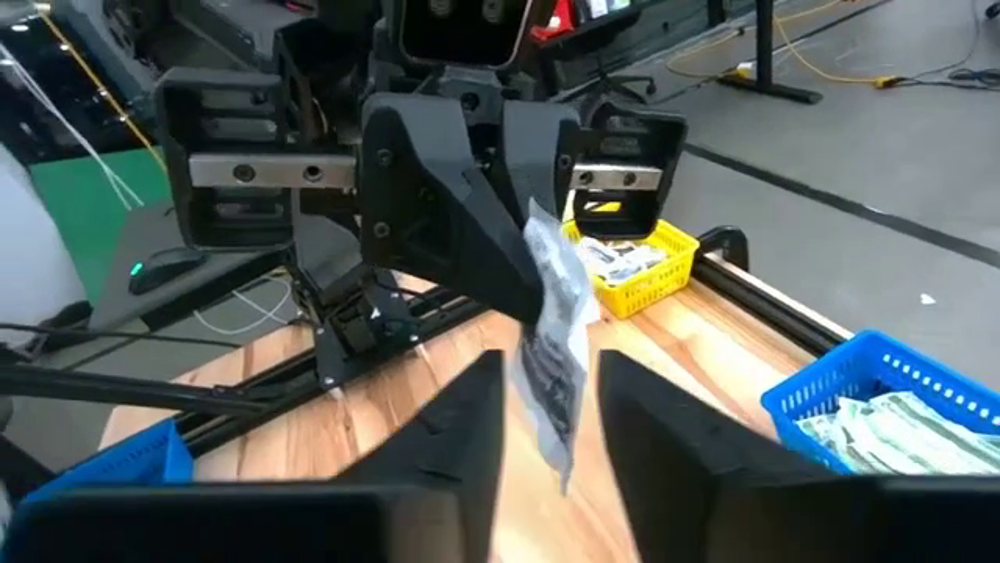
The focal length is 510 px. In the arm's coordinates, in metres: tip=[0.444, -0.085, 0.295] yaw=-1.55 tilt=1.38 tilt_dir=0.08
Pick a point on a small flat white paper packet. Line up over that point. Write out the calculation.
Small flat white paper packet: at (550, 352)
Spot straight below the gripper: (562, 383)
Error right in the image ≈ -0.002 m
Error up in the image ≈ 0.007 m
Image right, in the arm's axes = (cos(yaw), sin(yaw)) = (cos(-1.55), sin(-1.55)) = (0.021, -1.000)
Image up, in the arm's axes = (-sin(yaw), cos(yaw)) = (1.000, 0.021)
Move = error right × image right + error up × image up = -0.002 × (0.021, -1.000) + 0.007 × (1.000, 0.021) = (0.007, 0.002) m
Target = tip + move = (0.444, -0.085) + (0.007, 0.002) = (0.451, -0.083) m
Length of the move = √(0.007² + 0.002²) = 0.007 m
Lined up to begin with (within 0.02 m)? 0.007 < 0.02, so yes
